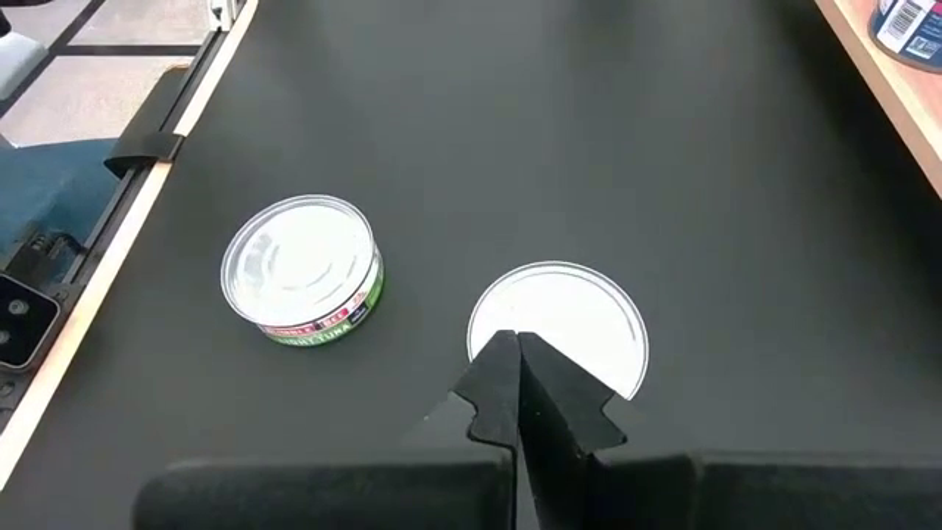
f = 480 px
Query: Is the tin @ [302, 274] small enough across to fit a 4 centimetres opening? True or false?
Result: False.
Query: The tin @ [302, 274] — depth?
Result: Somewhere near 0.260 metres.
